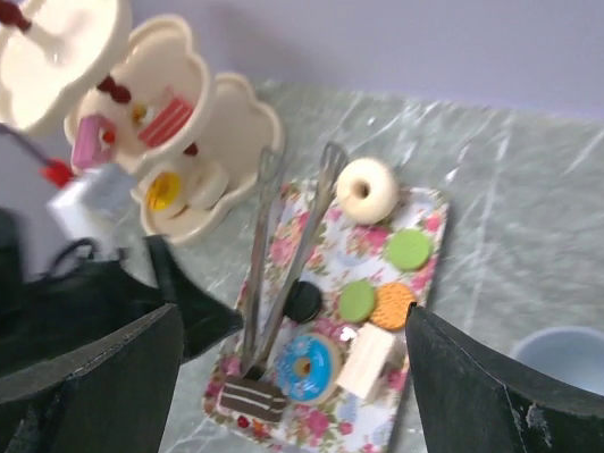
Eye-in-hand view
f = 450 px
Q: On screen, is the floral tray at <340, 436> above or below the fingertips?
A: The floral tray at <340, 436> appears below the fingertips in the picture.
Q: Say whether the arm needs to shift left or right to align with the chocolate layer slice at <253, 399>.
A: Looks like left.
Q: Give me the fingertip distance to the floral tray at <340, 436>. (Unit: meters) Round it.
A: The fingertips are 0.32 metres from the floral tray at <340, 436>.
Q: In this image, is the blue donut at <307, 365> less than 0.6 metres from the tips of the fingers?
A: yes
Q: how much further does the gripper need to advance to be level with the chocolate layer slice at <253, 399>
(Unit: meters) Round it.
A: Looks like 0.10 metres.
